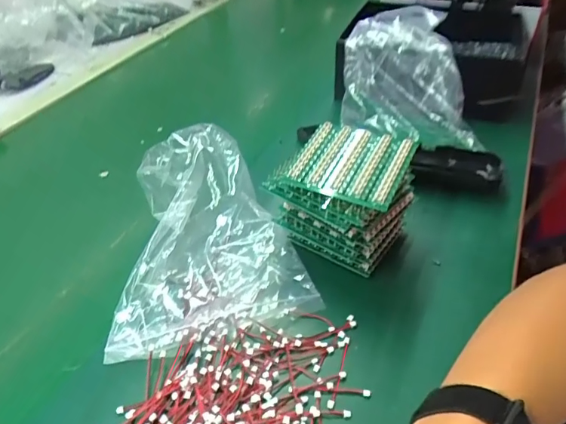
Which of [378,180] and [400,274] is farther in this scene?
[400,274]

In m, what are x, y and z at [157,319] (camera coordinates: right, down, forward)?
(-0.104, 0.089, 0.373)

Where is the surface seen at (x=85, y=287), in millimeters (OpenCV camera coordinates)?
(-342, 131, 778)

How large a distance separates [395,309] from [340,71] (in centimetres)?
36.3

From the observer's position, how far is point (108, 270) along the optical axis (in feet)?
2.640

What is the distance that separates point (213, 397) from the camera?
1.058 ft

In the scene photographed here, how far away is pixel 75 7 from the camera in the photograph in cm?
93.8

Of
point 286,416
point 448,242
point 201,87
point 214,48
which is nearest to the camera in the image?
point 286,416

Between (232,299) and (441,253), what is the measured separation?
0.655 feet

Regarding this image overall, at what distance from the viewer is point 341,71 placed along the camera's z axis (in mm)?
608

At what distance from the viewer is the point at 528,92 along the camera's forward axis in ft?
2.290

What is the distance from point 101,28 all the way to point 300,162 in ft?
2.565

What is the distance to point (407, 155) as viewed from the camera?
0.363 metres

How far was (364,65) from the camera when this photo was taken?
59.8 cm

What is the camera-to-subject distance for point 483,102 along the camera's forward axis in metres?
0.683

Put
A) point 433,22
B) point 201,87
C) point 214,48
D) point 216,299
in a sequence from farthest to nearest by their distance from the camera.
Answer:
point 201,87 > point 214,48 > point 433,22 > point 216,299

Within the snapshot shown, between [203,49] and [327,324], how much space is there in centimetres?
105.5

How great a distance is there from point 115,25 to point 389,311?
0.873 m

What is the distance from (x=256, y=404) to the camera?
317 mm

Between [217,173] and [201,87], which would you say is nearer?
[217,173]

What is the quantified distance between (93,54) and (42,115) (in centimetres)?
22.4

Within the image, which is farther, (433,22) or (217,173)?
(433,22)

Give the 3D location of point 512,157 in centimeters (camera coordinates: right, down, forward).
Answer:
(42.2, -10.1, 82.7)
